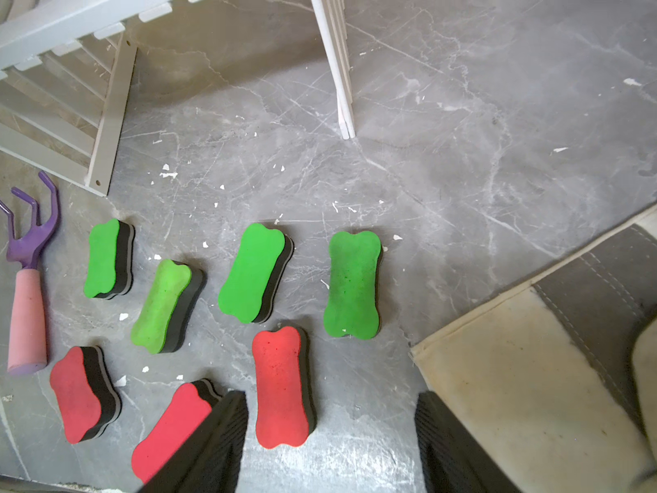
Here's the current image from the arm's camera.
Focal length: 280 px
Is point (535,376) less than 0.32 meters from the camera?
yep
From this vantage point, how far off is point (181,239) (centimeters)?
About 27 centimeters.
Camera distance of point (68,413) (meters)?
Point (68,413) sits about 0.23 meters away.
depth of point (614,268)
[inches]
I'd estimate 7 inches.
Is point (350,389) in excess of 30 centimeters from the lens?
nope
